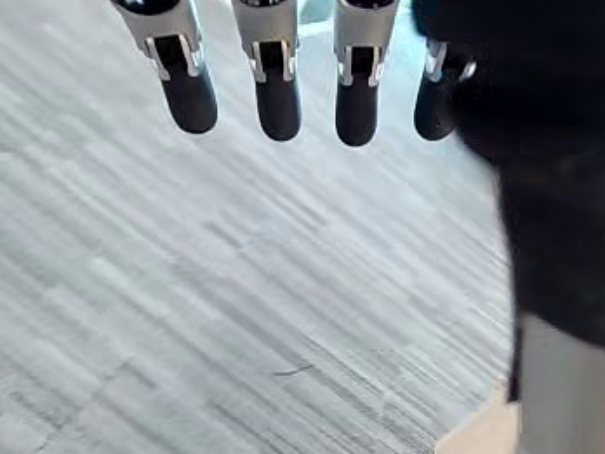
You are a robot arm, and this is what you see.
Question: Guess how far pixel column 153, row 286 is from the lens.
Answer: 1060 mm

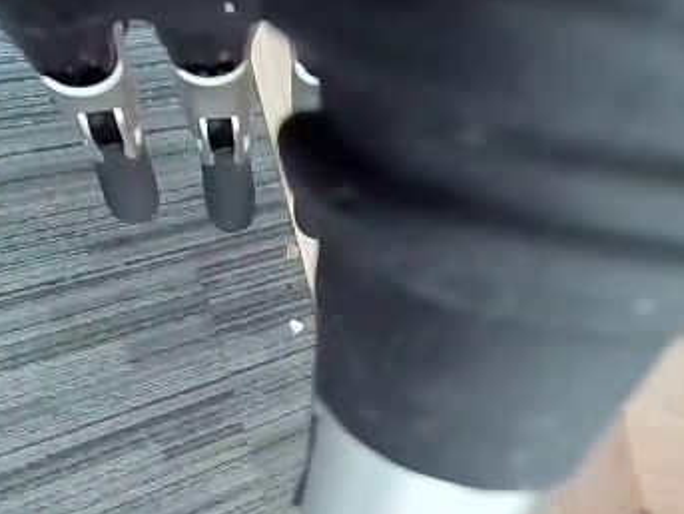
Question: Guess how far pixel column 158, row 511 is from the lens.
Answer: 572 mm

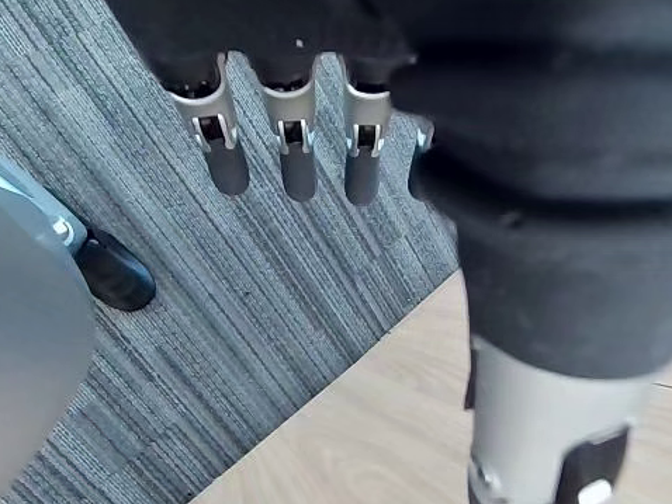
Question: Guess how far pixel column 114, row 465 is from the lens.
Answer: 554 mm

